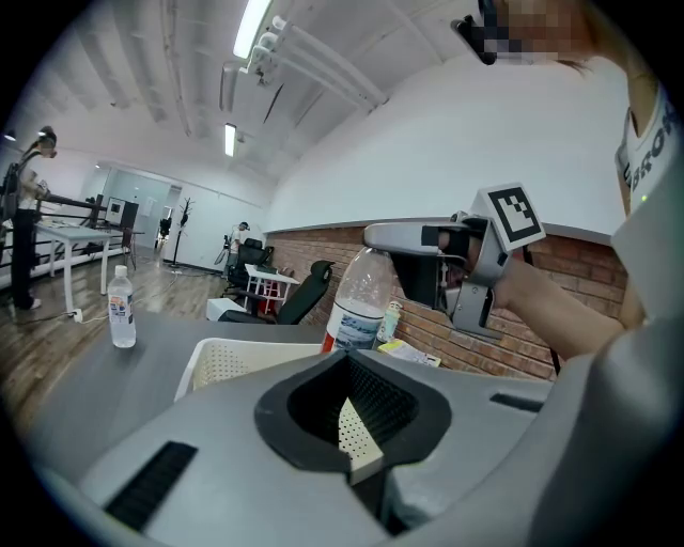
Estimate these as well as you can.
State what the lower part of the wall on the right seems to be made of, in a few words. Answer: Reddish-brown brick
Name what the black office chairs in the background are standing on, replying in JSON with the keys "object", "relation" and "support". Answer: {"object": "black office chairs", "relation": "on", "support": "floor"}
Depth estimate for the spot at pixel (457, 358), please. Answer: 600 mm.
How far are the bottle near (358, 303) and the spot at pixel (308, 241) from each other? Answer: 1959 mm.
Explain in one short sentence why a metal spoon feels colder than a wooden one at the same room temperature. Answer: Metal conducts heat away from your hand faster than wood does.
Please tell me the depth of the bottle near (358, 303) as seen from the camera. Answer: 171 mm.
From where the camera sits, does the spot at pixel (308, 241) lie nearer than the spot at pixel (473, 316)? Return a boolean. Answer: False
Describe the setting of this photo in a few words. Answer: A large indoor workspace or lab
